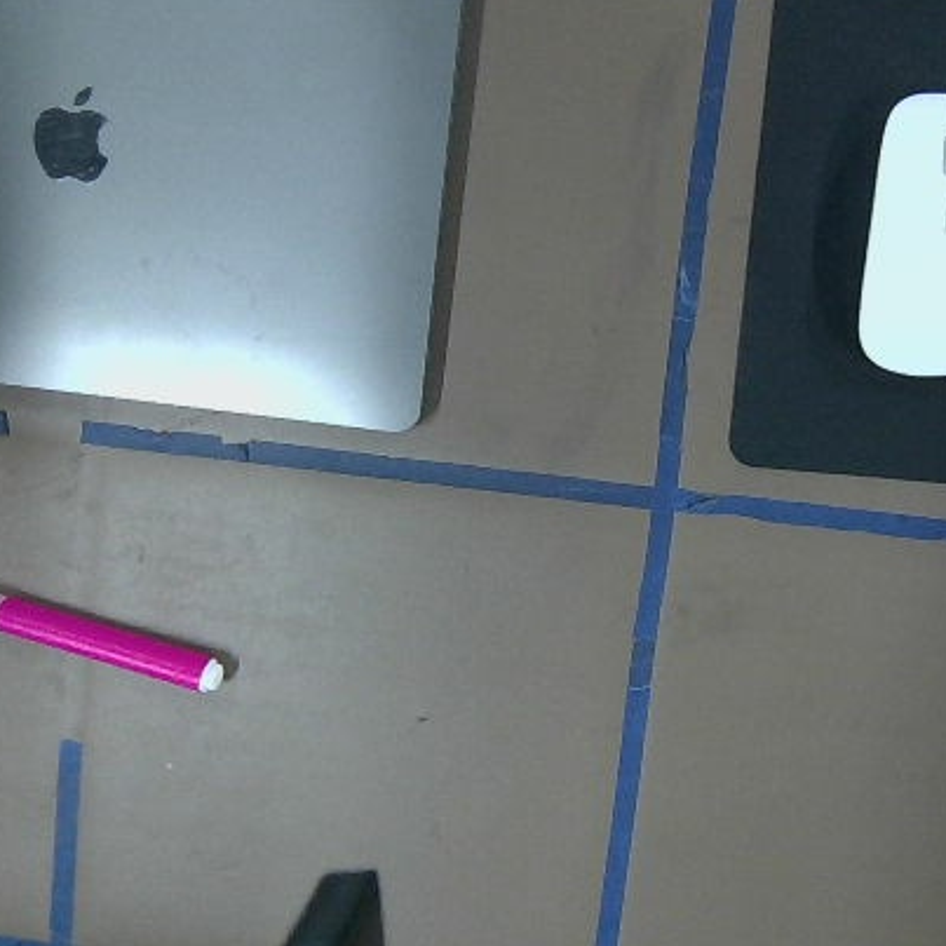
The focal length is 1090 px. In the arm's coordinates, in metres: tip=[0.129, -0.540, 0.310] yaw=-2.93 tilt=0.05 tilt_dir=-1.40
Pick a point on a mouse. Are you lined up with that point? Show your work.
Mouse: at (937, 264)
Spot straight below the gripper: (656, 589)
Offset right in the picture ≈ 0.114 m
Offset up in the picture ≈ 0.132 m
Picture right, in the arm's axes = (cos(yaw), sin(yaw)) = (cos(-2.93), sin(-2.93)) = (-0.978, -0.210)
Picture up, in the arm's axes = (-sin(yaw), cos(yaw)) = (0.210, -0.978)
Move = offset right * picture right + offset up * picture up = 0.114 * (-0.978, -0.210) + 0.132 * (0.210, -0.978) = (-0.084, -0.153) m
Goal = tip + move = (0.129, -0.540) + (-0.084, -0.153) = (0.045, -0.693) m
Length of the move = sqrt((-0.084)^2 + (-0.153)^2) = 0.175 m
Lined up (within 0.02 m)? 0.175 >= 0.02, so no
